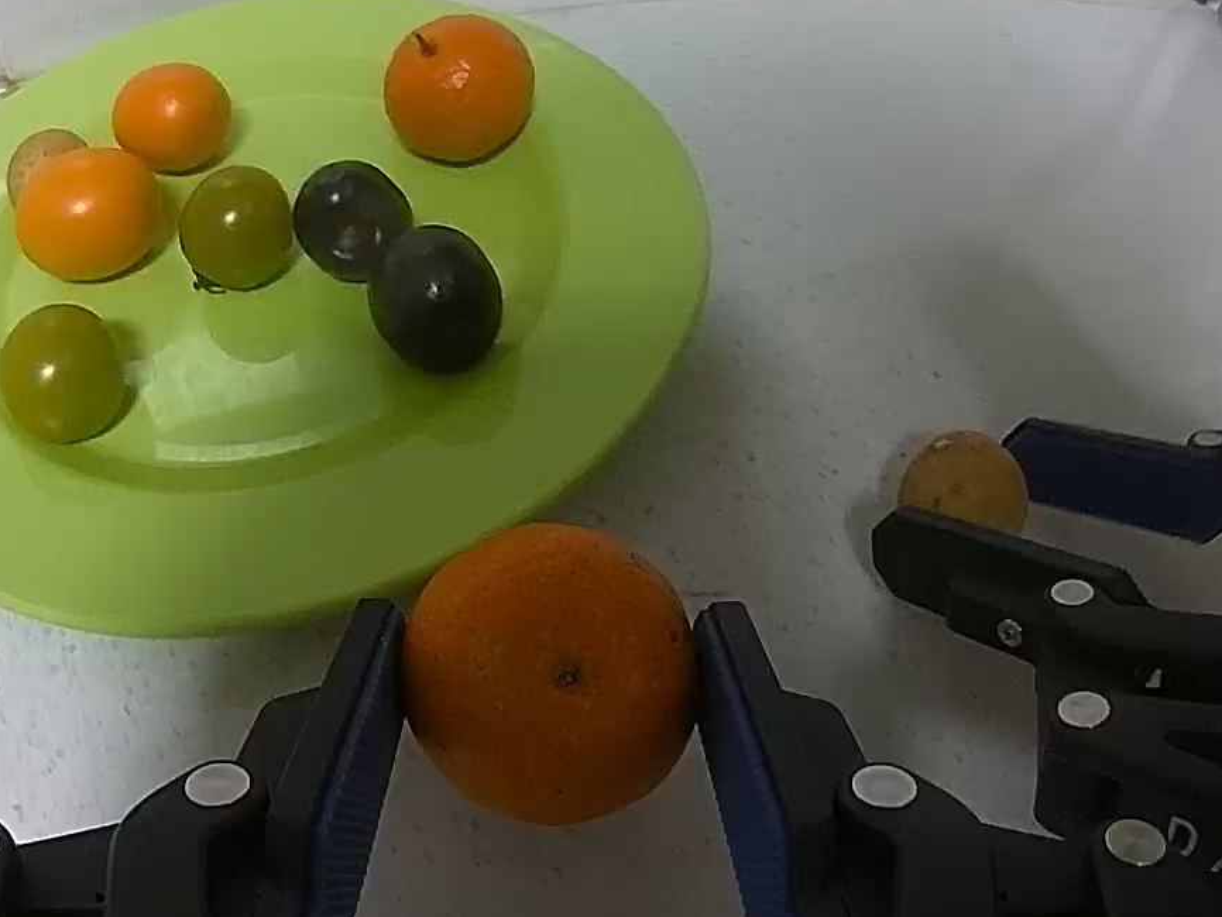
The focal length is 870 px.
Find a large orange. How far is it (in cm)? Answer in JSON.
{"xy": [549, 670], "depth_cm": 10.0}
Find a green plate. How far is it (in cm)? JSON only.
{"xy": [631, 237], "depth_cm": 19.8}
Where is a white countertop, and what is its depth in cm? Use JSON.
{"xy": [913, 181], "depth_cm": 25.0}
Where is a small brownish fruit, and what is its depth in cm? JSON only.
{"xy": [45, 153], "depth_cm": 19.3}
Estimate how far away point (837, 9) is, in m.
0.325
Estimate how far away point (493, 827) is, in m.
0.132
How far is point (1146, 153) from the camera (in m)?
0.286
